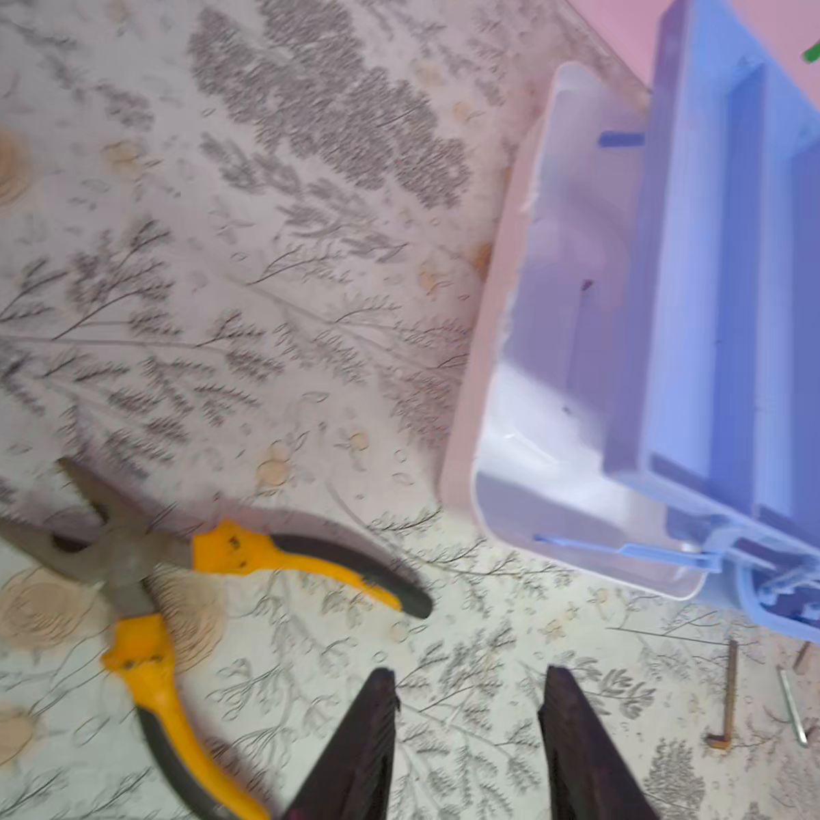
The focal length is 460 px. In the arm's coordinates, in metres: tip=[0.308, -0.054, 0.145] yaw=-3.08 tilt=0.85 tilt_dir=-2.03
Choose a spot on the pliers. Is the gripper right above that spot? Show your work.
Pliers: pixel (116, 562)
Where the gripper would land: (321, 617)
Gap right in the picture ~ -0.077 m
Gap up in the picture ~ 0.024 m
Picture right, in the arm's axes = (cos(yaw), sin(yaw)) = (cos(-3.08), sin(-3.08)) = (-0.998, -0.062)
Picture up, in the arm's axes = (-sin(yaw), cos(yaw)) = (0.062, -0.998)
Move = gap right * picture right + gap up * picture up = -0.077 * (-0.998, -0.062) + 0.024 * (0.062, -0.998) = (0.078, -0.019) m
New position = tip + move = (0.308, -0.054) + (0.078, -0.019) = (0.386, -0.073) m
Length of the move = sqrt(0.078**2 + (-0.019)**2) = 0.080 m
Lined up (within 0.02 m)? 0.080 >= 0.02, so no
